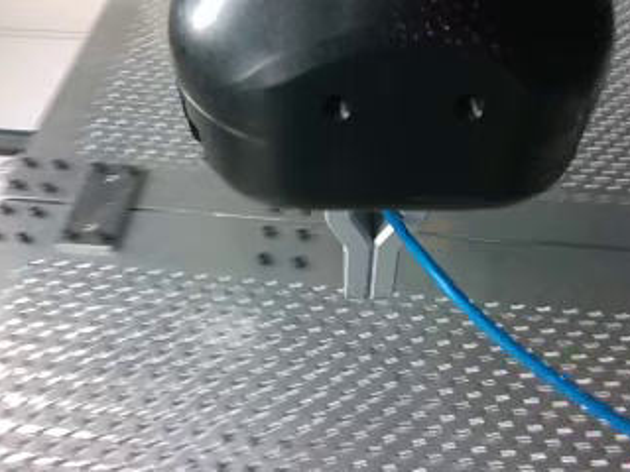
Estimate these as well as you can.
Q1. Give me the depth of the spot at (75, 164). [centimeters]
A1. ~58.7 centimeters

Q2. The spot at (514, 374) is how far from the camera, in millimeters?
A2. ~437 millimeters

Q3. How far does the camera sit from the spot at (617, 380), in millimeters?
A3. ~432 millimeters

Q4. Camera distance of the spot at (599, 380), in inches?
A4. ~17.0 inches

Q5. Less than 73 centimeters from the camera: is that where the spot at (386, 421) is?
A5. Yes

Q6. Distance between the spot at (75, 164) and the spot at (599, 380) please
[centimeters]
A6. ~49.7 centimeters

